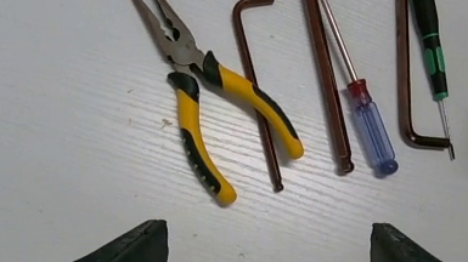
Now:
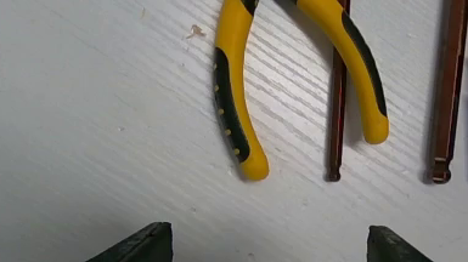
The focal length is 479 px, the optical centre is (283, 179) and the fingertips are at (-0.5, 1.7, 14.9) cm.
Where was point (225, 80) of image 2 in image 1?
[192, 146]
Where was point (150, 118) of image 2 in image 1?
[151, 184]
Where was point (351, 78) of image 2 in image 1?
[271, 123]
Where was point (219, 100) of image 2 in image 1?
[192, 159]
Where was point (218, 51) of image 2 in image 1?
[183, 130]
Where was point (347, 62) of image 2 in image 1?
[265, 114]
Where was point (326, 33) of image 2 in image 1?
[246, 100]
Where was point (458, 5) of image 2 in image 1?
[324, 60]
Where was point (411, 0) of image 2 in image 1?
[294, 65]
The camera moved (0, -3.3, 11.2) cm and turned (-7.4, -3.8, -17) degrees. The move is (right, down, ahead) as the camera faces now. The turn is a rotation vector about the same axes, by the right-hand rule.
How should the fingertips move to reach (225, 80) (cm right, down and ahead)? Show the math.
In image 1: (192, 146)
Lens distortion: small
With the camera's turn undone = (192, 146) rotated by (7.4, 3.8, 17) degrees = (246, 63)
Disparity in x = 246 - 225 = 21 px
Pixels from centre = 246 - 283 = -37 px
Depth = (focal length · move right - pixels from centre · move ahead) / disparity = (479 · 0 - (-37) · 11.2) / 21 = (0 - (-414.4)) / 21 = 414.4 / 21 = 19.7 cm
Right of the camera = (x - centre x) · depth / focal length = (225 - 283) · 19.7 / 479 = -2.4 cm
Down from the camera = (y - centre y) · depth / focal length = (80 - 179) · 19.7 / 479 = -4.1 cm
Offset = (right, down, depth) - fingertips = (-2.4, -4.1, 19.7) - (-0.5, 1.7, 14.9) = (-1.9, -5.8, 4.8) cm
Is that point where the fingertips would close? no
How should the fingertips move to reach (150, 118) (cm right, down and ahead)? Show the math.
In image 1: (151, 184)
Lens distortion: small
With the camera's turn undone = (151, 184) rotated by (7.4, 3.8, 17) degrees = (196, 89)
Disparity in x = 196 - 150 = 46 px
Pixels from centre = 196 - 283 = -87 px
Depth = (focal length · move right - pixels from centre · move ahead) / disparity = (479 · 0 - (-87) · 11.2) / 46 = (0 - (-974.4)) / 46 = 974.4 / 46 = 21.2 cm
Right of the camera = (x - centre x) · depth / focal length = (150 - 283) · 21.2 / 479 = -5.9 cm
Down from the camera = (y - centre y) · depth / focal length = (118 - 179) · 21.2 / 479 = -2.7 cm
Offset = (right, down, depth) - fingertips = (-5.9, -2.7, 21.2) - (-0.5, 1.7, 14.9) = (-5.4, -4.4, 6.3) cm
Is that point where the fingertips would close? no
